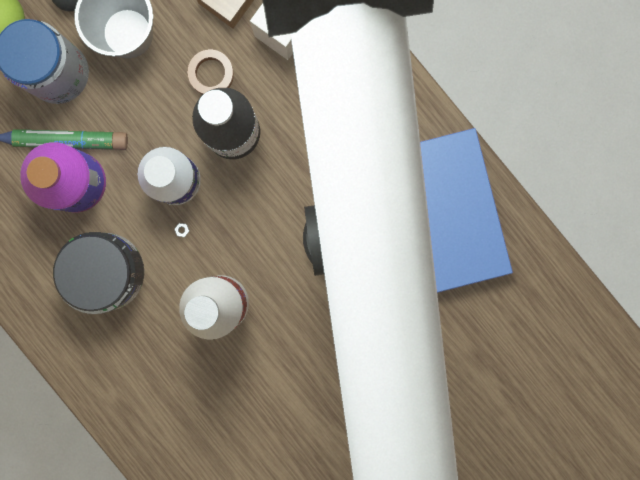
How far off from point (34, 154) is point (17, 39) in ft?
0.368

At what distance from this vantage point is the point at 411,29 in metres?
2.330

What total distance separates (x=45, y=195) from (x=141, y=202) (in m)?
0.154

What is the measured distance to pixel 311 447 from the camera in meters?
1.373

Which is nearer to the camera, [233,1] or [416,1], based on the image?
[416,1]

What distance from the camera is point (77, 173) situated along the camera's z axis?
4.100 ft

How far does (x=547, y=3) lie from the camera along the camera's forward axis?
7.647 feet

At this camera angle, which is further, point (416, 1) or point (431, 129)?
point (431, 129)

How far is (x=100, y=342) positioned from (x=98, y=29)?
334 mm

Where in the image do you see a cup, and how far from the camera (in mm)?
[115, 26], 1375 mm

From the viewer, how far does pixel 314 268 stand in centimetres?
118.6

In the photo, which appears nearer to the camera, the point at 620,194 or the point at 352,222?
the point at 352,222

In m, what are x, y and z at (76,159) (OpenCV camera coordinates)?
(-0.240, -0.079, 1.254)

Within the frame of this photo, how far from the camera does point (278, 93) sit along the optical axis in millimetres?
1378

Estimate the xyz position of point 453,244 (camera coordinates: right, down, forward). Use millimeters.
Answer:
(141, 5, 1343)

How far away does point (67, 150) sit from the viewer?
1.254 meters

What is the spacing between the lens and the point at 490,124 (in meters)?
2.328

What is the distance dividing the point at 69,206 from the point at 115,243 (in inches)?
2.31

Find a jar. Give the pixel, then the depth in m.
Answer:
(42, 61), 1.229 m
